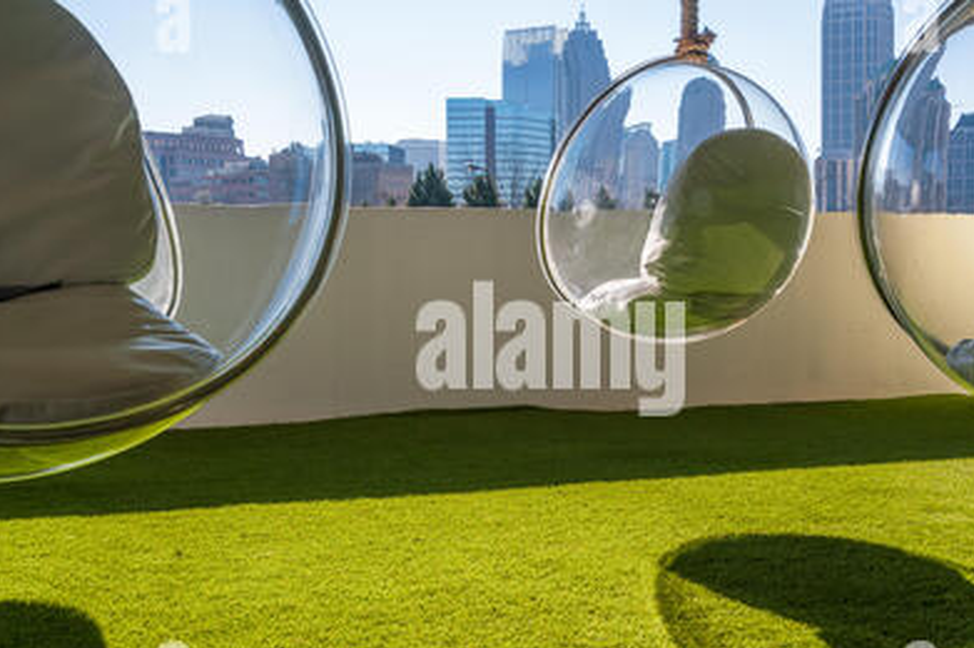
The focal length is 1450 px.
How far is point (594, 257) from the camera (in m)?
5.311
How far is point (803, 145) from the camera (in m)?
5.021
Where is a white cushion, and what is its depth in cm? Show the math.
Position in the image: (721, 233)
Opposite edges: (614, 317), (798, 153)
Apparent size = sqrt((798 - 614)**2 + (317 - 153)**2) = 246 px
True size ~ 85.0 cm
Depth = focal length * true size / apparent size = 1450 * 85.0 / 246 = 501.0 cm
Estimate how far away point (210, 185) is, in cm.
416.4
